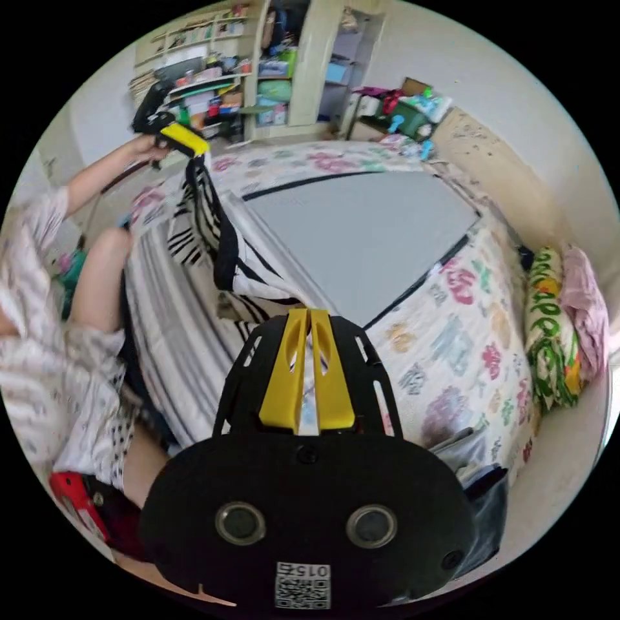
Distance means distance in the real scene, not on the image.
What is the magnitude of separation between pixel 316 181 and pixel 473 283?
834mm

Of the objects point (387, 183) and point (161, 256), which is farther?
point (387, 183)

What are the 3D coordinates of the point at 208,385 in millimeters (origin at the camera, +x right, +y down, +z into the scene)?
(-233, 155, 358)

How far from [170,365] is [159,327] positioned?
107 mm

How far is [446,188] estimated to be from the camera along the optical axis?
97.3 cm

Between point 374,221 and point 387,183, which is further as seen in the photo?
point 387,183

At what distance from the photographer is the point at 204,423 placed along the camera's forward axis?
0.330 metres

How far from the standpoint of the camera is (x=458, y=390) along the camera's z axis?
0.450 meters

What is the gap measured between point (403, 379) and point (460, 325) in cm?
33.8

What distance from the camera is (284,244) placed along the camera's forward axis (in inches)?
19.92

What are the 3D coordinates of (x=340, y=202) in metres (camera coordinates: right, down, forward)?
(0.112, -0.435, 0.616)

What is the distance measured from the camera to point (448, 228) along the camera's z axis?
71.2cm

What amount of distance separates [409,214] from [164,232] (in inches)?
38.80

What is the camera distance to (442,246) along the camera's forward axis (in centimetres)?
63.6

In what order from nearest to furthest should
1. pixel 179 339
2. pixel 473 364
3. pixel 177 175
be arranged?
pixel 179 339 → pixel 473 364 → pixel 177 175

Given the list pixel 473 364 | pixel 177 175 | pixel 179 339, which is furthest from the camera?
pixel 177 175

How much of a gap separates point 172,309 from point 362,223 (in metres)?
0.657

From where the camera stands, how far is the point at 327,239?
53.2 centimetres

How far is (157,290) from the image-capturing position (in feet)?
1.332

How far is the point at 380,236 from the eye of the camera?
1.879ft

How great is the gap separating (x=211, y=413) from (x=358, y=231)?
0.668 m

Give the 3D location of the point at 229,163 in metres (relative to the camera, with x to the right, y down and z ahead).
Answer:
(-0.417, -0.780, 0.682)
